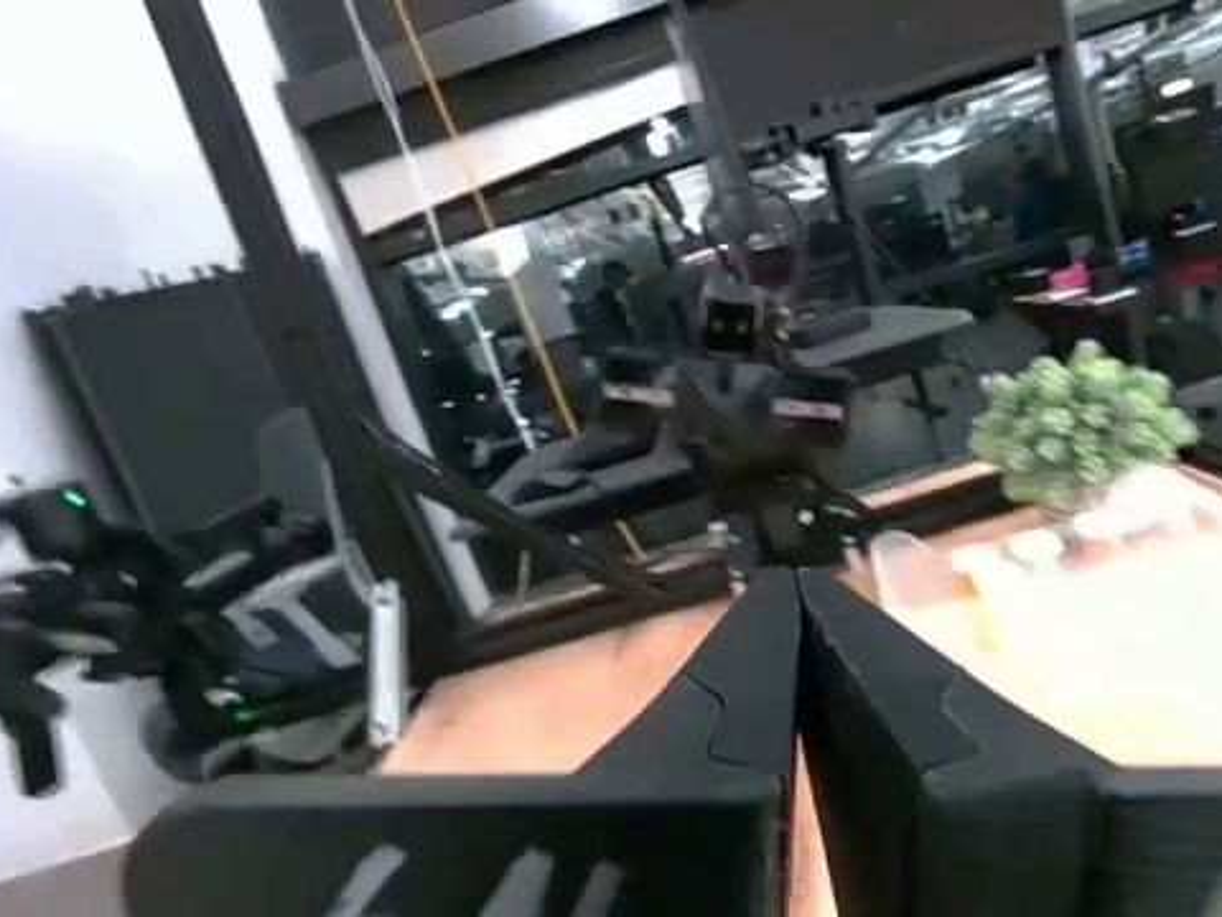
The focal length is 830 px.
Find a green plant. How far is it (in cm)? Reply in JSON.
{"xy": [1078, 421], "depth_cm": 58.9}
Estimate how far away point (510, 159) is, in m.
3.56
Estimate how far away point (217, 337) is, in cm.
290.7
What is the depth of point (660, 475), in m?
1.13
